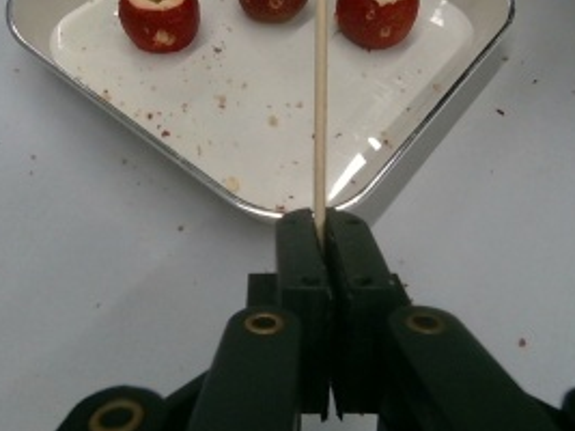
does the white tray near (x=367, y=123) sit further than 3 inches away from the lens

yes

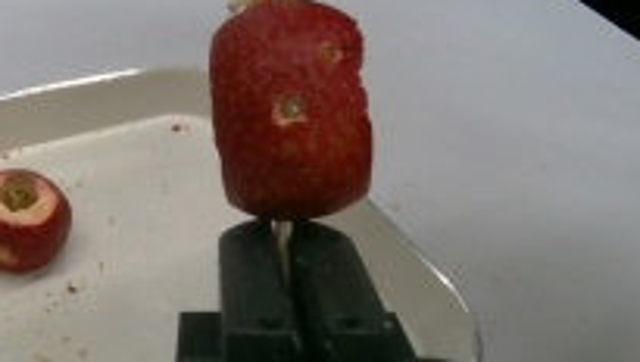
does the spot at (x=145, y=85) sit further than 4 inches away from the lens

yes

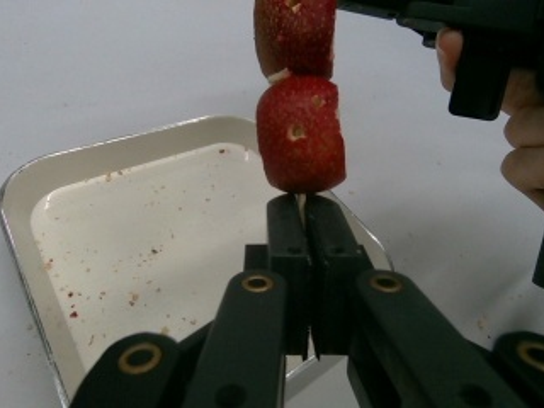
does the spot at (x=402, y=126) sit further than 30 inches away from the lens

no

